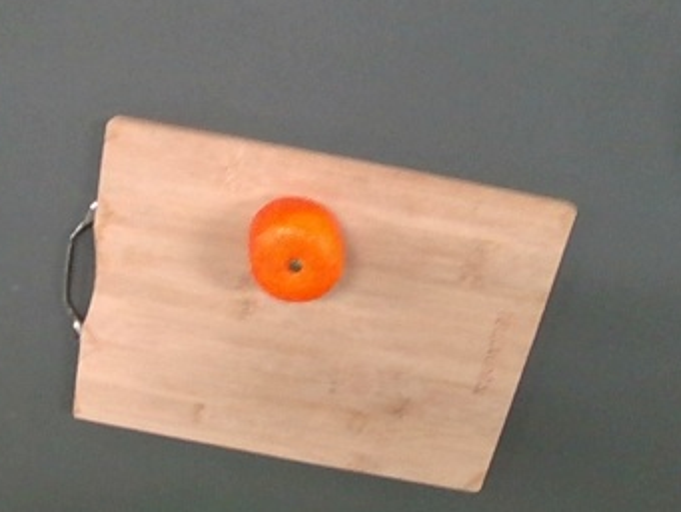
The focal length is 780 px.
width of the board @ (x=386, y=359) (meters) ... 0.327
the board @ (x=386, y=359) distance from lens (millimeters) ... 580
